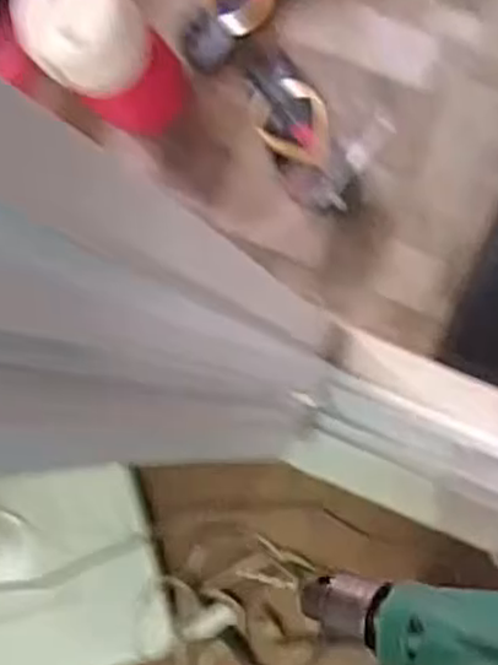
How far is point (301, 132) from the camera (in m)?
1.043
